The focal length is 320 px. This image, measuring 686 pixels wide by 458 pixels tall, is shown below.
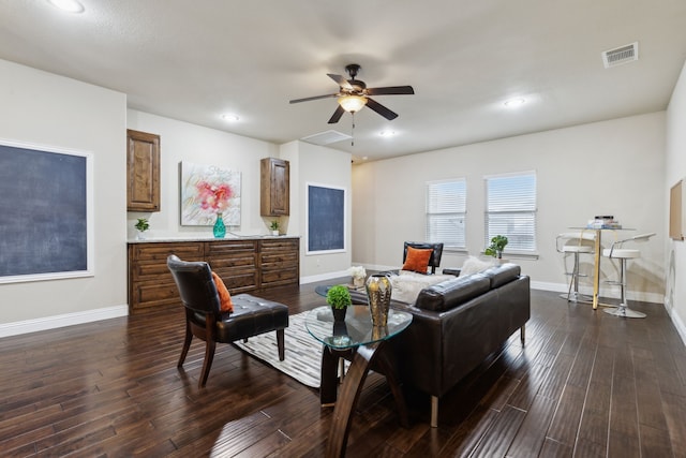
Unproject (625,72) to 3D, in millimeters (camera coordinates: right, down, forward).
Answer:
(3181, -1763, 3551)

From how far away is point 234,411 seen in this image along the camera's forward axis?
6.61 feet

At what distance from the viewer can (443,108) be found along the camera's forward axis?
15.4 ft

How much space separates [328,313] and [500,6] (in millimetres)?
2720

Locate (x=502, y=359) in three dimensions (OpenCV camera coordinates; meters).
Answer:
(1.41, 1.16, 2.79)

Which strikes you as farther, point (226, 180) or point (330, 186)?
point (330, 186)

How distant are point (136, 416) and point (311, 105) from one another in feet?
13.3

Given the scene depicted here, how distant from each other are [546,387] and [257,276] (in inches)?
179

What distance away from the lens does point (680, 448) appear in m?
1.67

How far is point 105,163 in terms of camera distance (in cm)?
405

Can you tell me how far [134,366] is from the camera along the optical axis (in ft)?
8.71

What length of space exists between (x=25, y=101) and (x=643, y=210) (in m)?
8.41

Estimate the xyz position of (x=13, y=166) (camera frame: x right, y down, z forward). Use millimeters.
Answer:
(-3571, -674, 3416)

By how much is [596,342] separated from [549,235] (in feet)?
9.82

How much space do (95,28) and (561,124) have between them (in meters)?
6.45

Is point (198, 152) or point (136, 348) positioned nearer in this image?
point (136, 348)

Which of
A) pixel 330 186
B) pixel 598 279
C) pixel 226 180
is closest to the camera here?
pixel 598 279

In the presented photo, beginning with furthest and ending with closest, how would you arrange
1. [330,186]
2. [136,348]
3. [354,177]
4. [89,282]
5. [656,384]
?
[354,177] → [330,186] → [89,282] → [136,348] → [656,384]

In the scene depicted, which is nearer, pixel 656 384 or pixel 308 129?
pixel 656 384

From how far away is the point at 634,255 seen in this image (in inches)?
161

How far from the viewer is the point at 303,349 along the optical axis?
9.84ft

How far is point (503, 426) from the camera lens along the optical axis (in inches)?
73.3

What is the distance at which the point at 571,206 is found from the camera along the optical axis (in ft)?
18.1
